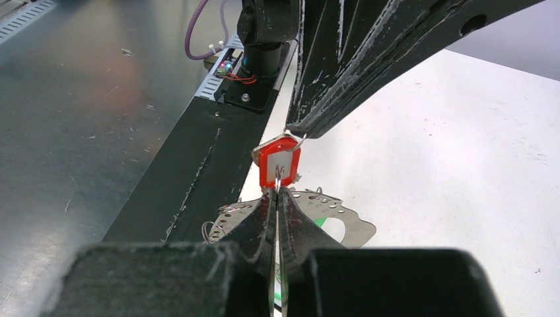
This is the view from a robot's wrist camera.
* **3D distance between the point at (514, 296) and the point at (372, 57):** 0.409 metres
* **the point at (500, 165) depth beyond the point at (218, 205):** 0.112 metres
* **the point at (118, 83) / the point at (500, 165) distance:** 0.641 metres
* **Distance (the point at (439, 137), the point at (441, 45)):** 0.432 metres
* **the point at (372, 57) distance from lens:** 0.108 metres
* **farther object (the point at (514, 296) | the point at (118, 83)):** the point at (118, 83)
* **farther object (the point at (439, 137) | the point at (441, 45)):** the point at (439, 137)
